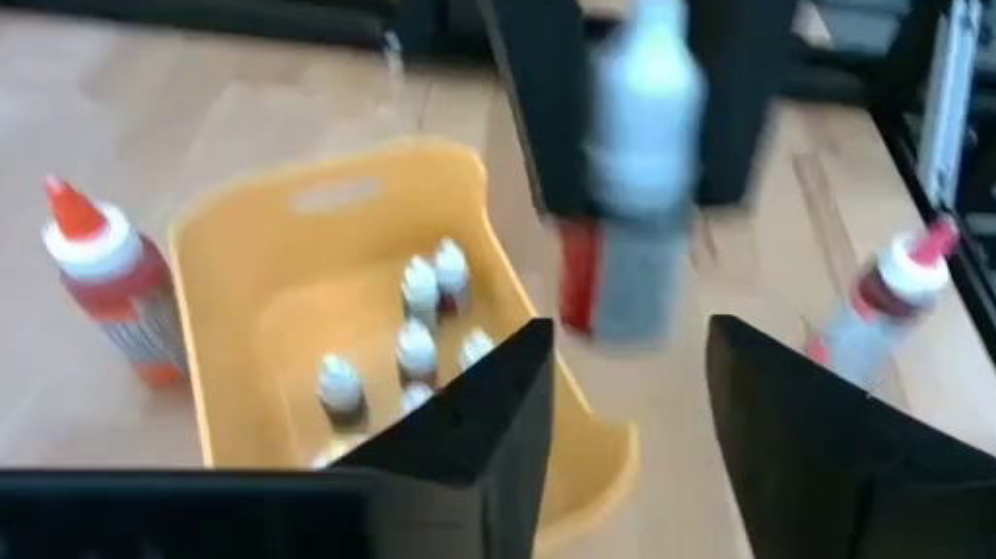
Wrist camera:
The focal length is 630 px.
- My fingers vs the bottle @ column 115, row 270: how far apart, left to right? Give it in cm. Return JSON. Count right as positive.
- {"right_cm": -19.4}
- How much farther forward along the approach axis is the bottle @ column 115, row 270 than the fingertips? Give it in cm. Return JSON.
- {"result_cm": 12.9}
